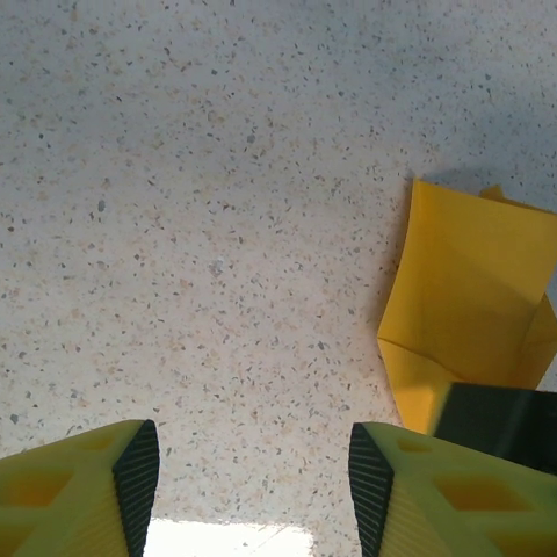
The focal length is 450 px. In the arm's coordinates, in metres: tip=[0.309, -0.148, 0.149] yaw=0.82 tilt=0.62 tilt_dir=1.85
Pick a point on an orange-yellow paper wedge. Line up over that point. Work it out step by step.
Orange-yellow paper wedge: at (470, 318)
Where the gripper would land: (159, 358)
Gap right in the picture ≈ 0.183 m
Gap up in the picture ≈ 0.018 m
Picture right, in the arm's axes = (cos(yaw), sin(yaw)) = (cos(0.82), sin(0.82)) = (0.682, 0.731)
Picture up, in the arm's axes = (-sin(yaw), cos(yaw)) = (-0.731, 0.682)
Move = gap right · picture right + gap up · picture up = 0.183 · (0.682, 0.731) + 0.018 · (-0.731, 0.682) = (0.112, 0.146) m
Target = tip + move = (0.309, -0.148) + (0.112, 0.146) = (0.421, -0.002) m
Length of the move = √(0.112² + 0.146²) = 0.184 m
Already lined up (within 0.02 m)? 0.184 ≥ 0.02, so no
